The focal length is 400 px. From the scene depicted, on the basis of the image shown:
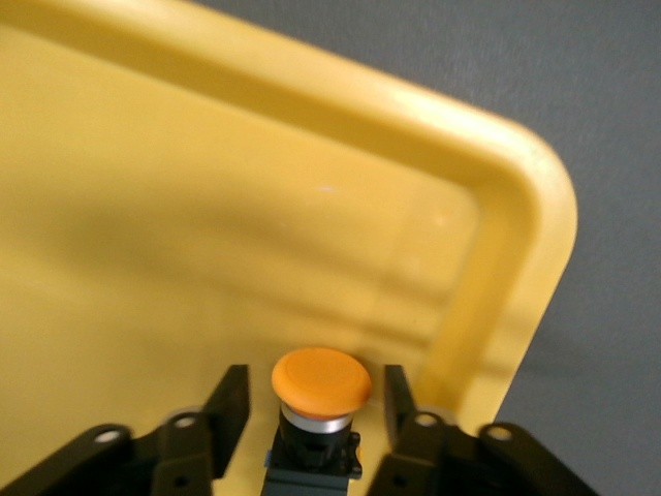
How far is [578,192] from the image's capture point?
163 millimetres

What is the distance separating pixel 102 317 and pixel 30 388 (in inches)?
1.96

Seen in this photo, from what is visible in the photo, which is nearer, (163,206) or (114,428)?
(114,428)

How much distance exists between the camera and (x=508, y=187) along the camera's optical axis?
0.15 m

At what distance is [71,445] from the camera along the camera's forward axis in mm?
103

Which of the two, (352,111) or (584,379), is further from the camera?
(584,379)

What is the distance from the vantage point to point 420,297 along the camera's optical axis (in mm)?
171

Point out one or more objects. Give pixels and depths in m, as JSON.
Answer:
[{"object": "orange-yellow-capped push-button switch", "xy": [319, 397], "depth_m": 0.144}]

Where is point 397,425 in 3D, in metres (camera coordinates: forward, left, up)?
(0.123, -0.020, -0.054)

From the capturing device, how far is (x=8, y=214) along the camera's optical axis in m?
0.16

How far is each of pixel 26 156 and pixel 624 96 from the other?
0.784 feet

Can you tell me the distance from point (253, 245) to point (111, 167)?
2.55 inches

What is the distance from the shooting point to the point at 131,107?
0.16 meters

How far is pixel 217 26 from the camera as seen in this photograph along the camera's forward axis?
13.1cm

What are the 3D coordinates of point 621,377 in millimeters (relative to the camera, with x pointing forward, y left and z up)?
(180, -131, -58)

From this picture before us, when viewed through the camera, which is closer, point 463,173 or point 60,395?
point 463,173

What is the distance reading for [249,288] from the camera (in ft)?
0.56

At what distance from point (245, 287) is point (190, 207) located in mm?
40
